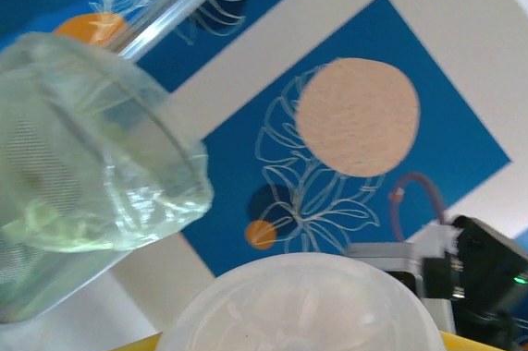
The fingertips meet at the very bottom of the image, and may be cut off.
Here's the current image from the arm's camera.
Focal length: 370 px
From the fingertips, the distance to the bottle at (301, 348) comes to 4cm.
